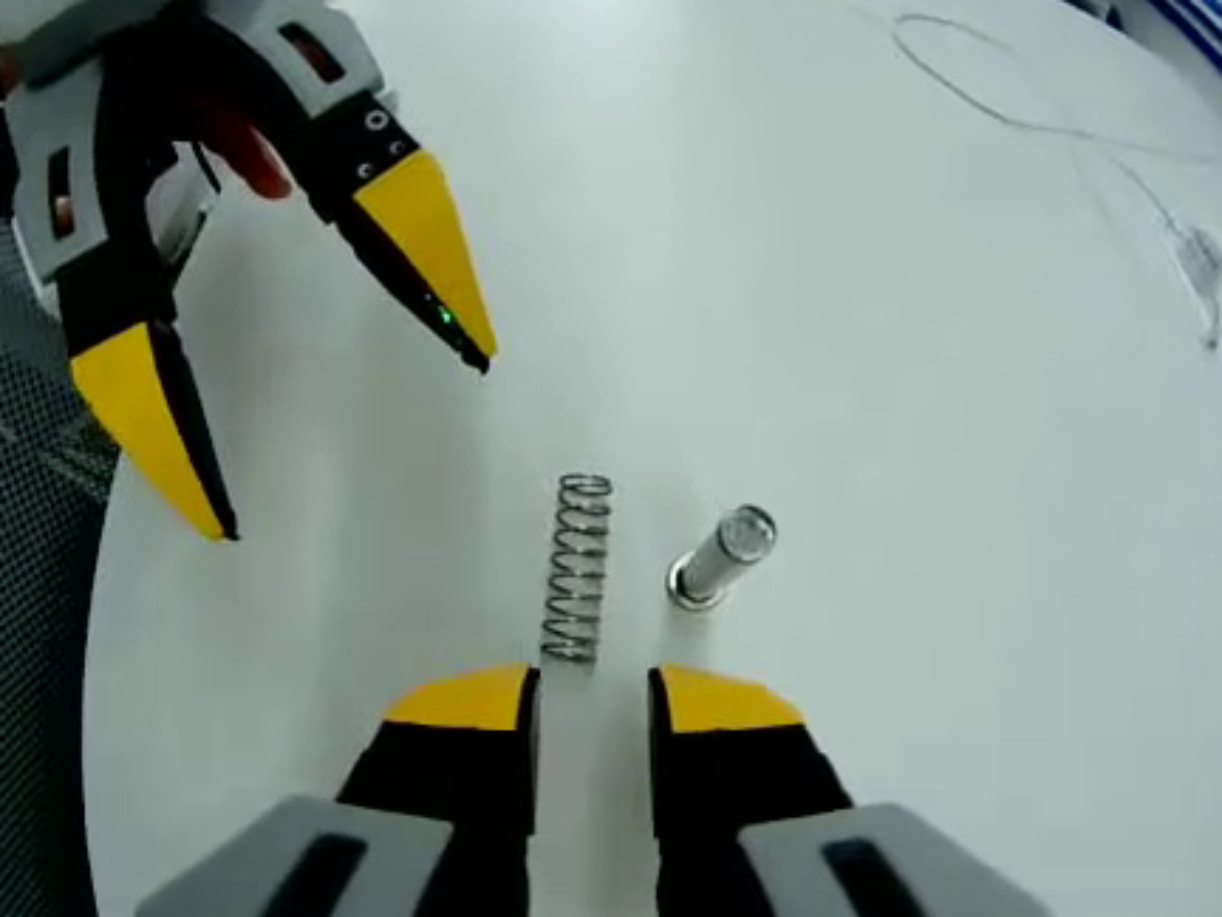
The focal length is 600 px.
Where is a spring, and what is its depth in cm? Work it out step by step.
Pixel: (581, 561)
Endpoints: (566, 663), (588, 474)
Size in pixels = sqrt((588 - 566)**2 + (663 - 474)**2) = 190 px
Real size ~ 5.3 cm
Distance from the camera = focal length * real size / size in pixels = 600 * 5.3 / 190 = 16.7 cm
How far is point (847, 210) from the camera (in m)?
0.24
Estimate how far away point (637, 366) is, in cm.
19.5
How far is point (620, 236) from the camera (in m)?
0.22
